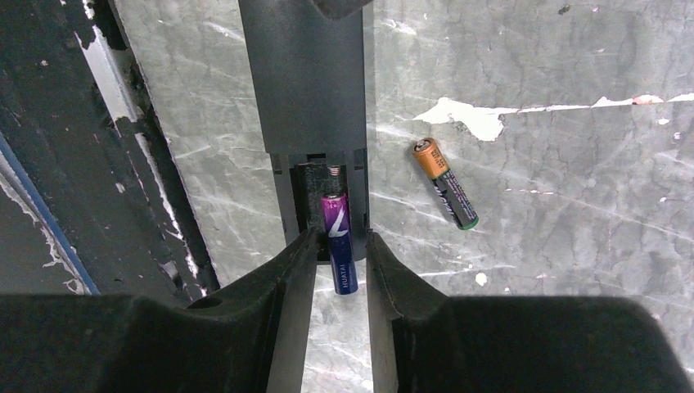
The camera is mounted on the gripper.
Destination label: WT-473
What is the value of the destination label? The destination label is WT-473.
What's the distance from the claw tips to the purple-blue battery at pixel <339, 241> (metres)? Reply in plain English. It measures 0.004 m.
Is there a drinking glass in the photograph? No, there is no drinking glass in the photograph.
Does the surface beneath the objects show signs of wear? Yes, the surface is visibly scratched and worn.
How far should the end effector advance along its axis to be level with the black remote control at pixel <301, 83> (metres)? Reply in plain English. I'd say 0.022 m.
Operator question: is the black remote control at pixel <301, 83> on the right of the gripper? No.
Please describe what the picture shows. Two dark gripper fingers are positioned beside a purple and blue battery at the open compartment of a black device, while a copper and black battery lies nearby on a worn grey surface.
